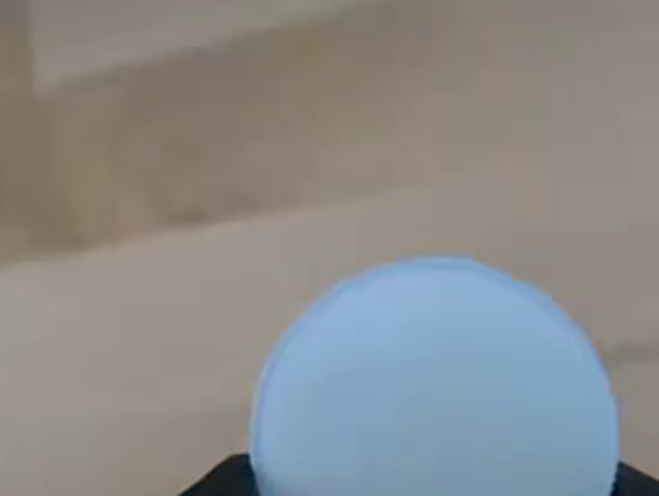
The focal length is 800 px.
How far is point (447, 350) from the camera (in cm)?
9.5
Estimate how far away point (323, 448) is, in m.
0.10
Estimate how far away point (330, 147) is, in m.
0.19
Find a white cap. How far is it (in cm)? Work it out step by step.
Pixel: (435, 406)
Opposite edges: (252, 441), (616, 441)
Apparent size = 616 - 252 = 364 px
Real size ~ 4.3 cm
Depth = focal length * real size / apparent size = 800 * 4.3 / 364 = 9.5 cm
